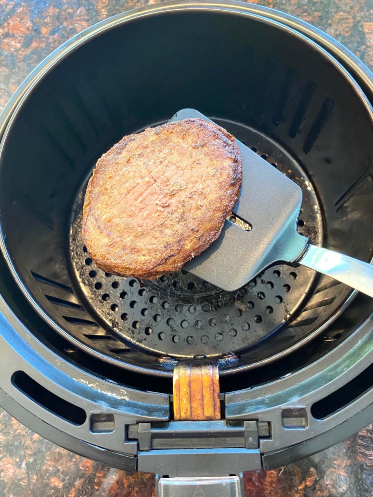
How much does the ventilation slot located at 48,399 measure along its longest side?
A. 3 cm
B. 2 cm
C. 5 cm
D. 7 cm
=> C. 5 cm
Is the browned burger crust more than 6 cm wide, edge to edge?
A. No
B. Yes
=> B. Yes
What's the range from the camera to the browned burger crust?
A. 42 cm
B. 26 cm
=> B. 26 cm
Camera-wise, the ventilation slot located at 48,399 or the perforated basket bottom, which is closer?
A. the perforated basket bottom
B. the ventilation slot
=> B. the ventilation slot
